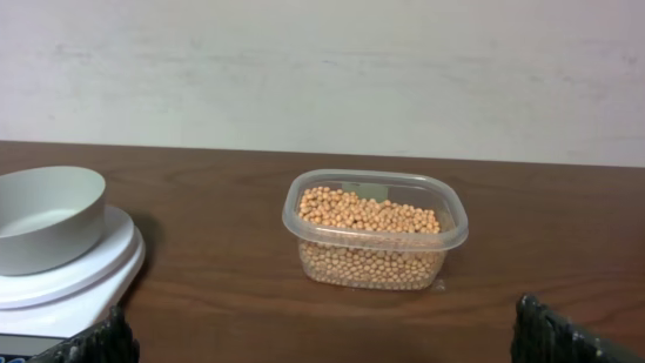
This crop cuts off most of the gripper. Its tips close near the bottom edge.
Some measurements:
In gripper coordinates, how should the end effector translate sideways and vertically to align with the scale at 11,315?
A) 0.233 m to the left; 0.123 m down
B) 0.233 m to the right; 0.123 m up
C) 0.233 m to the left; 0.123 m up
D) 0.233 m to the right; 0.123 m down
A
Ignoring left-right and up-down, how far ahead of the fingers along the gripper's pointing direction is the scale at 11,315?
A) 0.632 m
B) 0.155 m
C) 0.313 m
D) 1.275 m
B
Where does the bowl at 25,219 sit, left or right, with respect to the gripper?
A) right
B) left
B
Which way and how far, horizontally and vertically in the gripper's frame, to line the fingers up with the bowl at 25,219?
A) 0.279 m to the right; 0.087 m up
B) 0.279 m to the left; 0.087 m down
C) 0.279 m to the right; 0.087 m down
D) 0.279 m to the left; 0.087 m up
B
